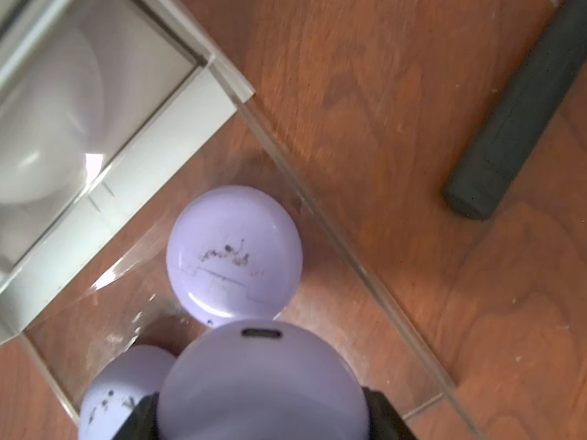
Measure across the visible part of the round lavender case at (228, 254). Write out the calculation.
True size ≈ 4.9 cm
Edges: (167, 263), (301, 245)
Apparent size = √((301 - 167)² + (263 - 245)²) = 135 px
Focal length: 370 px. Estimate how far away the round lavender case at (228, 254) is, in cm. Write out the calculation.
Distance from the camera = focal length × true size / apparent size = 370 × 4.9 / 135 = 13.4 cm
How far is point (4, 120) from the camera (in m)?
0.07
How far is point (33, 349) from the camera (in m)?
0.17
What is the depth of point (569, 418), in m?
0.13
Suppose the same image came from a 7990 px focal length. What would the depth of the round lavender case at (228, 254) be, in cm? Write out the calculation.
Distance from the camera = focal length × true size / apparent size = 7990 × 4.9 / 135 = 290.0 cm
